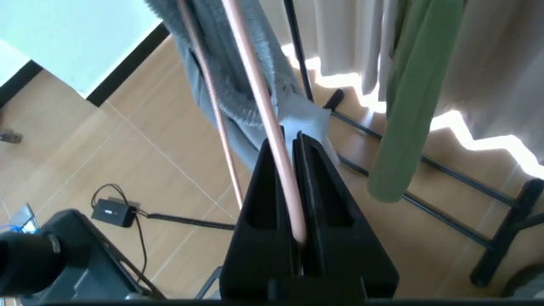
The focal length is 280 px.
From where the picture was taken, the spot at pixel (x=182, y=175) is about 4.3 feet away.
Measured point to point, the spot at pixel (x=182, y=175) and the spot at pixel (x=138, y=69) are 2.7 feet apart.
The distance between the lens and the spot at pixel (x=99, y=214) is 4.4 feet.
